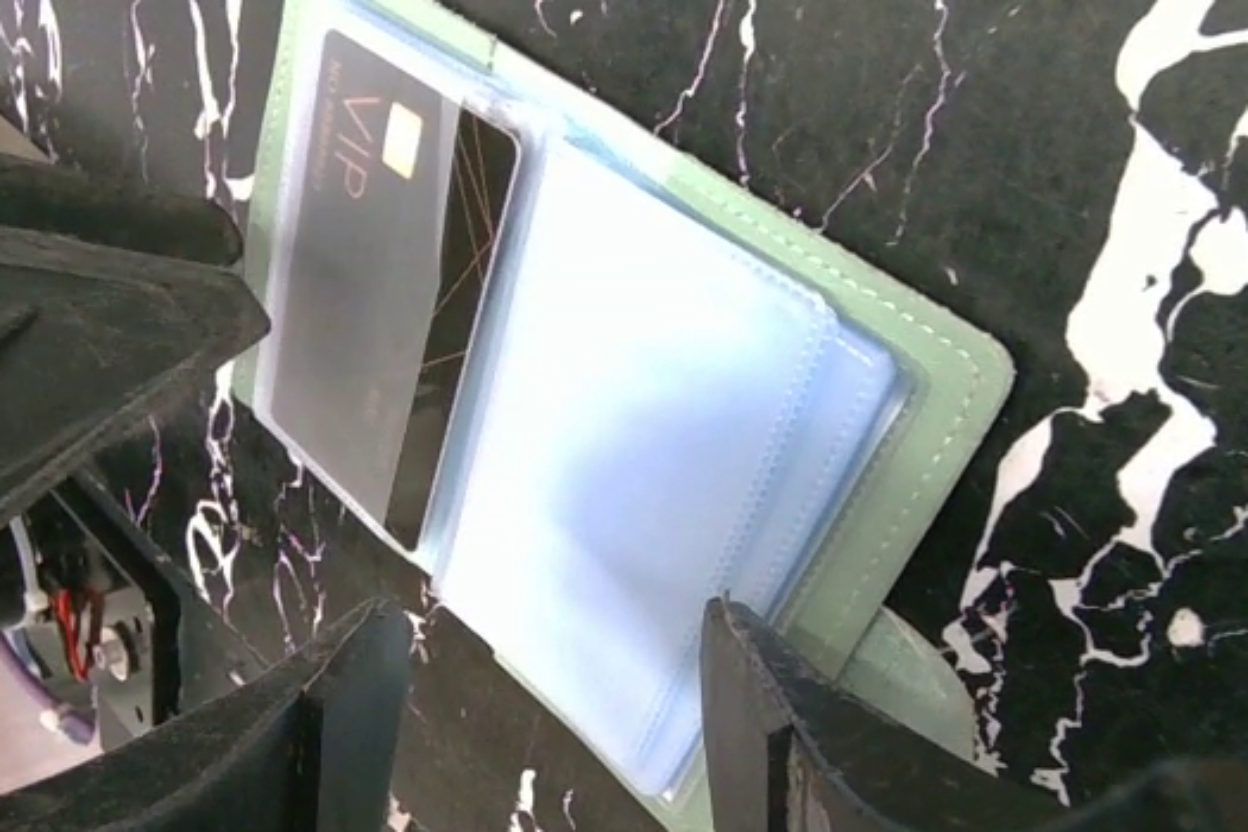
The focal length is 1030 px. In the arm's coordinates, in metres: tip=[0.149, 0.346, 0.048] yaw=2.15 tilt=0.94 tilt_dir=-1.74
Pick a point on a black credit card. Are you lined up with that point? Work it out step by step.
Black credit card: pixel (400, 210)
Going straight down, the gripper lands at: (656, 578)
Offset right in the picture ~ -0.059 m
Offset up in the picture ~ 0.056 m
Picture right, in the arm's axes = (cos(yaw), sin(yaw)) = (cos(2.15), sin(2.15)) = (-0.547, 0.837)
Picture up, in the arm's axes = (-sin(yaw), cos(yaw)) = (-0.837, -0.547)
Move = offset right * picture right + offset up * picture up = -0.059 * (-0.547, 0.837) + 0.056 * (-0.837, -0.547) = (-0.015, -0.080) m
Goal = tip + move = (0.149, 0.346) + (-0.015, -0.080) = (0.134, 0.266) m
Length of the move = sqrt((-0.015)**2 + (-0.080)**2) = 0.081 m
Lined up (within 0.02 m)? 0.081 >= 0.02, so no
